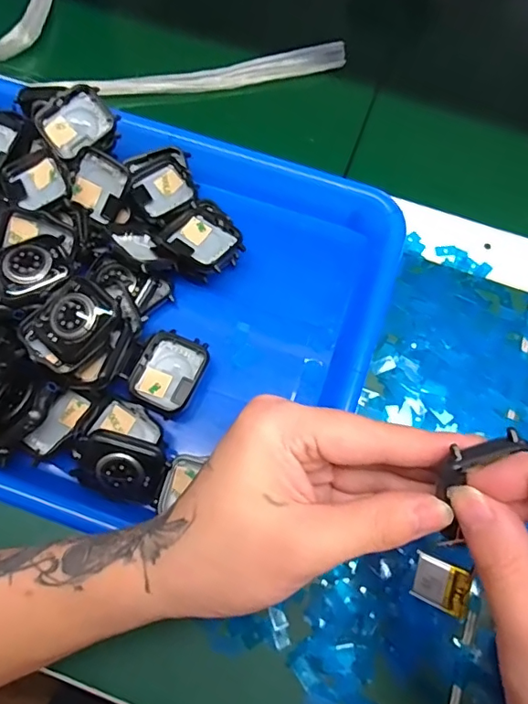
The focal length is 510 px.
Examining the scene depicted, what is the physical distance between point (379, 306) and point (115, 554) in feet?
0.639

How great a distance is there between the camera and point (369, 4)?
0.945 m

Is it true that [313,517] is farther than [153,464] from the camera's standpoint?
No

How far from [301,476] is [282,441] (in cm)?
1.7

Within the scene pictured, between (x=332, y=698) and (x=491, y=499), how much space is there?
6.02 inches

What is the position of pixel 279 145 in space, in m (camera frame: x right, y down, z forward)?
(0.013, -0.179, 0.442)

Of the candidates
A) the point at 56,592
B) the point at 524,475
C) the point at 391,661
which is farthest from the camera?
the point at 391,661

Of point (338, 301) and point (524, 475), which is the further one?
point (338, 301)

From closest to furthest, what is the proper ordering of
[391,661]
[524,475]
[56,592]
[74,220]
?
[524,475] → [56,592] → [391,661] → [74,220]

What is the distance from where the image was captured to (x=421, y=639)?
0.877 ft

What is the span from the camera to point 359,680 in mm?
262

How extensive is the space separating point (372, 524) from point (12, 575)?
14.8 centimetres

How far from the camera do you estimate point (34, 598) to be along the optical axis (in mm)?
206

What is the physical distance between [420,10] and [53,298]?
3.119 ft

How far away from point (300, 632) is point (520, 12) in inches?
39.00

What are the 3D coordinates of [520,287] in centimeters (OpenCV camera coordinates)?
(17.1, -4.3, 33.9)

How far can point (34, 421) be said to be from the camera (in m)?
0.259

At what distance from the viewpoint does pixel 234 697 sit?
0.264m

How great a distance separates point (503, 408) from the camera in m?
0.311

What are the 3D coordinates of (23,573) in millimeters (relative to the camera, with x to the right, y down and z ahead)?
(-99, 91, 209)

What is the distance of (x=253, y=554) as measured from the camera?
7.20 inches

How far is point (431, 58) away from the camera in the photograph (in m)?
0.951

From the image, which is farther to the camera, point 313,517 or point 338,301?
point 338,301
